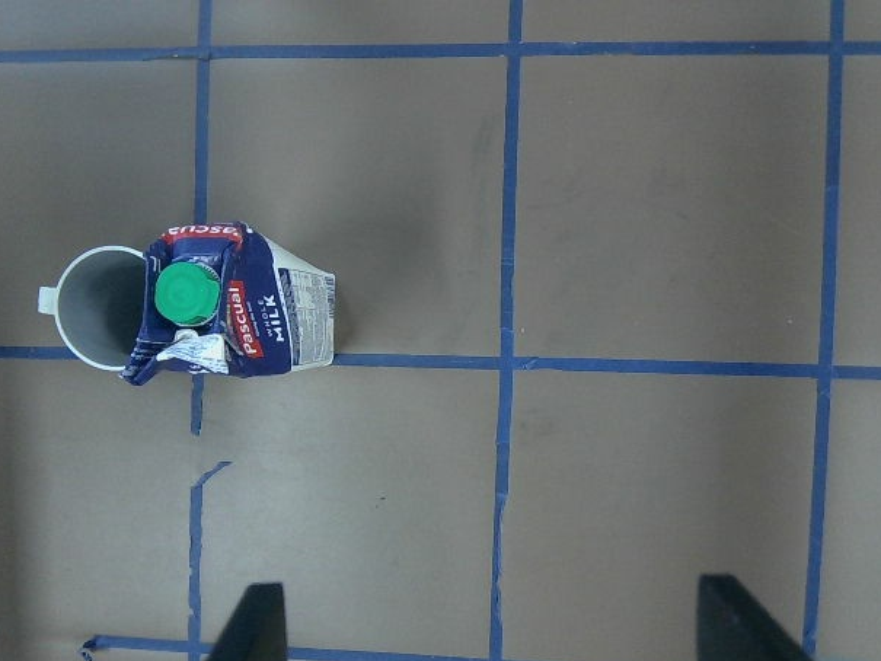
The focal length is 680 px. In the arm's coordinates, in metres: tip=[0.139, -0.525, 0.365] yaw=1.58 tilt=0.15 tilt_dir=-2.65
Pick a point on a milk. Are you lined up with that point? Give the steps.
Milk: pixel (229, 319)
Spot straight below the gripper: (489, 434)
Error right in the image ≈ -0.134 m
Error up in the image ≈ 0.081 m
Image right, in the arm's axes = (cos(yaw), sin(yaw)) = (cos(1.58), sin(1.58)) = (-0.009, 1.000)
Image up, in the arm's axes = (-sin(yaw), cos(yaw)) = (-1.000, -0.009)
Move = error right × image right + error up × image up = -0.134 × (-0.009, 1.000) + 0.081 × (-1.000, -0.009) = (-0.080, -0.135) m
New position = tip + move = (0.139, -0.525) + (-0.080, -0.135) = (0.059, -0.660) m
Length of the move = √((-0.080)² + (-0.135)²) = 0.157 m
Lined up (within 0.02 m)? 0.157 ≥ 0.02, so no
